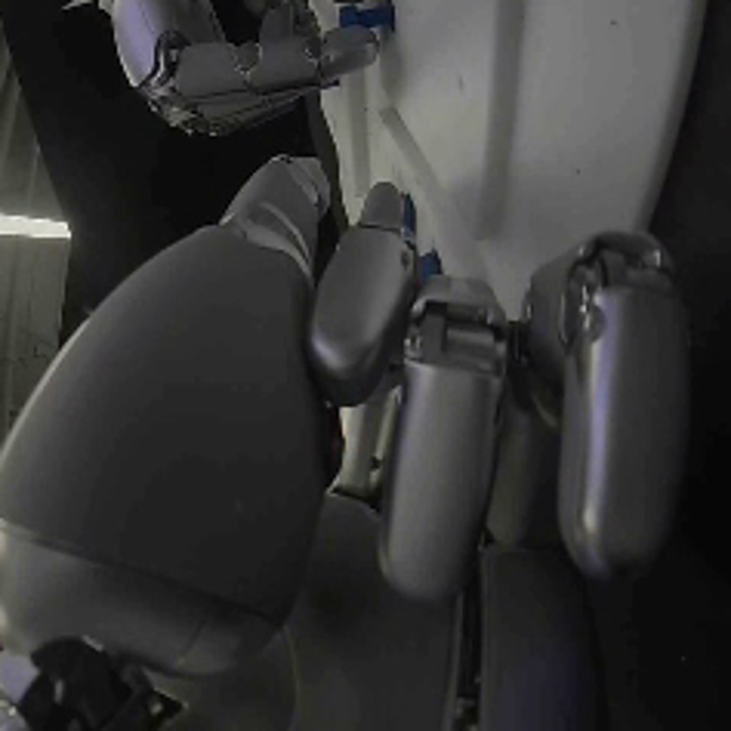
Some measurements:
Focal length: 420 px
Between point x=507, y=106 and point x=439, y=100, the one closer to the camera is point x=507, y=106.
Between point x=498, y=29 and point x=495, y=180, the more distant from the lens is point x=495, y=180.
Point x=606, y=158 is at a depth of 8.3 centimeters.
